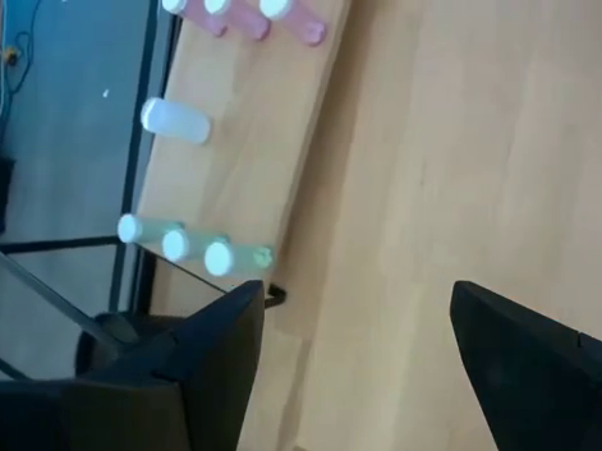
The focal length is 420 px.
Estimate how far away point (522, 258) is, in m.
0.315
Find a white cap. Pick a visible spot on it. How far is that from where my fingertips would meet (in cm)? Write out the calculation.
Where the fingertips would meet: at (357, 306), depth ≈ 11.0 cm
White cap: at (220, 256), depth ≈ 32.7 cm
Ahead = object depth − fingertip depth = 32.7 − 11.0 = 21.7 cm
Right of the fingertips ≈ -8.8 cm
Down from the fingertips ≈ -0.1 cm
Distance = √(ahead² + right² + down²) = √(21.7² + (-8.8)² + (-0.1)²) = 23.4 cm
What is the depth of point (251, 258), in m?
0.364
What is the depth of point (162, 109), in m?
0.375
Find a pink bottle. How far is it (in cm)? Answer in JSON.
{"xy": [306, 23], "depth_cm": 34.5}
